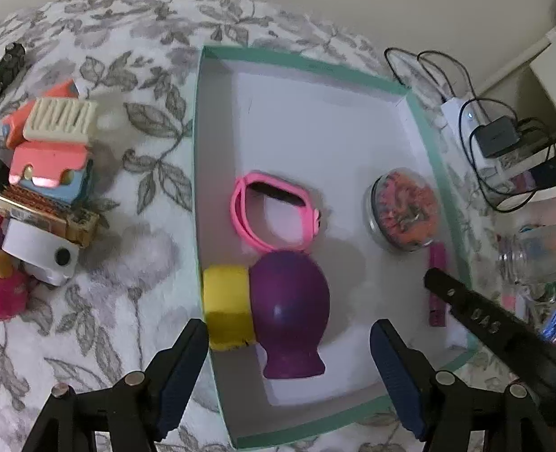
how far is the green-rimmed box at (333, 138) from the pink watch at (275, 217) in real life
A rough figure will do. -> 10 cm
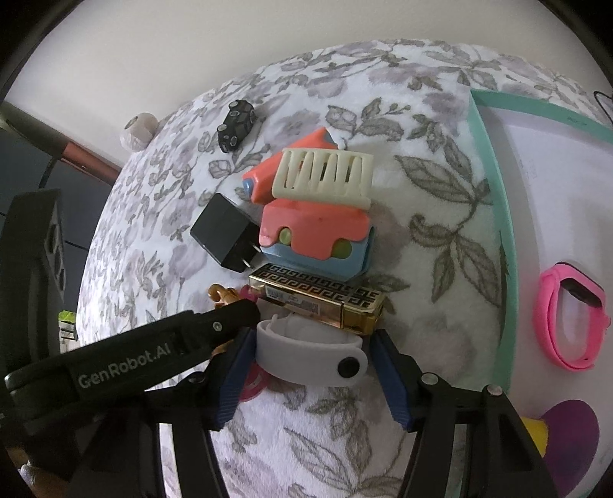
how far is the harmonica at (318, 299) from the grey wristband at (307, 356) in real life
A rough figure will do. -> 3 cm
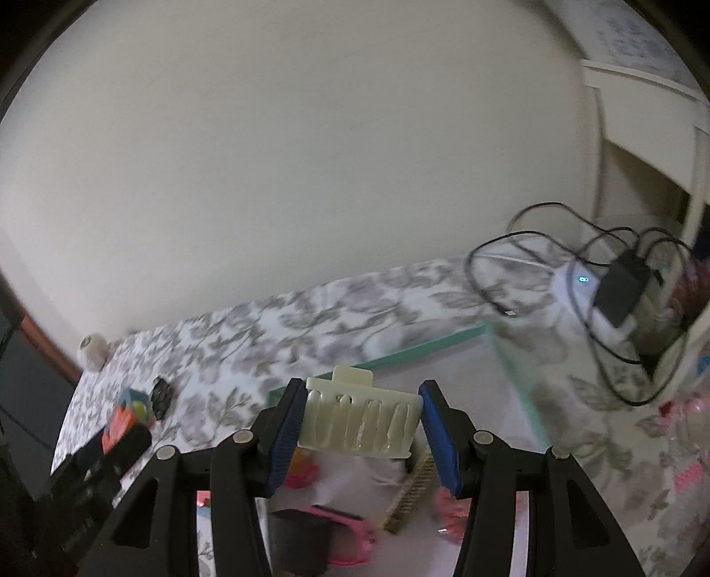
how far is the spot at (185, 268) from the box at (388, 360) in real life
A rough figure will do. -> 42 cm
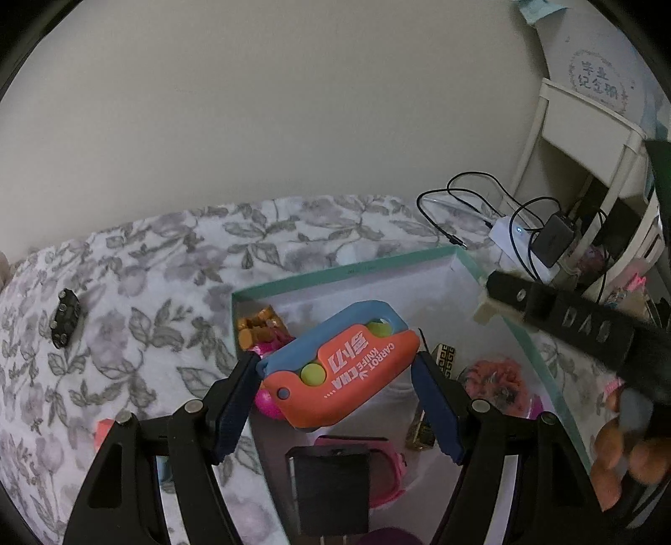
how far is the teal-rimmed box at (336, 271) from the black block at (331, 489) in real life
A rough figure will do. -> 17 cm
